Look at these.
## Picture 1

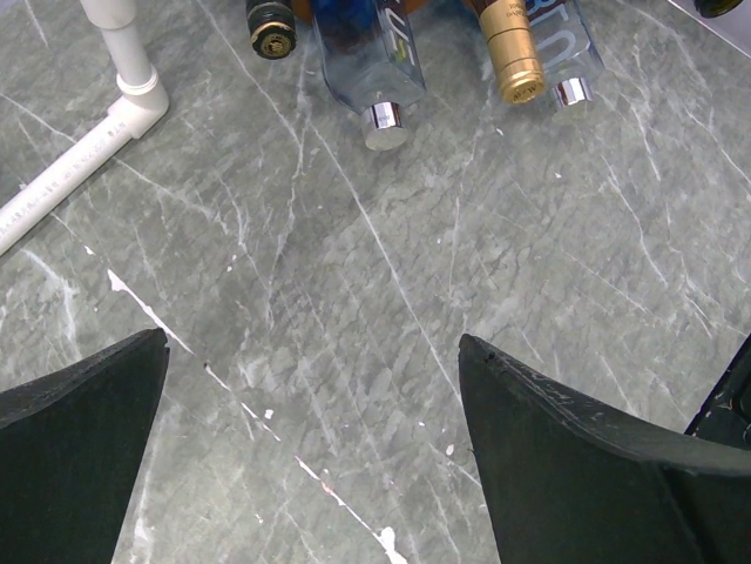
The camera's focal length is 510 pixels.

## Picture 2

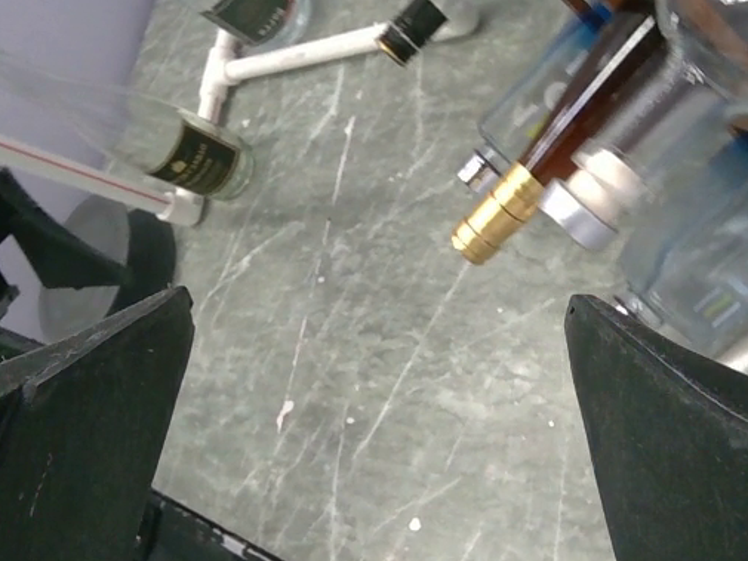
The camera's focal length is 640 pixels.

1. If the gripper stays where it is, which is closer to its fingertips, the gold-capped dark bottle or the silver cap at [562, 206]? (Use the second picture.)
silver cap
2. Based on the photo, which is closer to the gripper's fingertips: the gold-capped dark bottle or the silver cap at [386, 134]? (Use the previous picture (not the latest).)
gold-capped dark bottle
